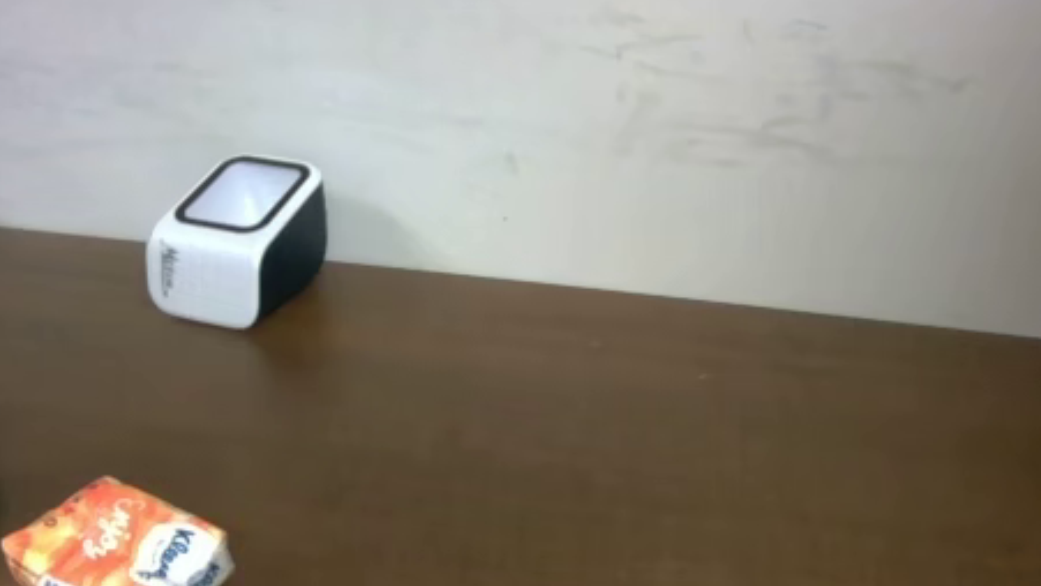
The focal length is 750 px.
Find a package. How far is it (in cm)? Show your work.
Position in the image: (116, 545)
Endpoints: (3, 546), (227, 546)
Apparent span = 227 − 3 = 224 px
Actual span ≈ 8.8 cm
Distance = focal length × actual span / apparent span = 750 × 8.8 / 224 = 29.5 cm
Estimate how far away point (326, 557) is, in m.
0.339
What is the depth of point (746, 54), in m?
0.527
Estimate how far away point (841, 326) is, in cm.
59.7
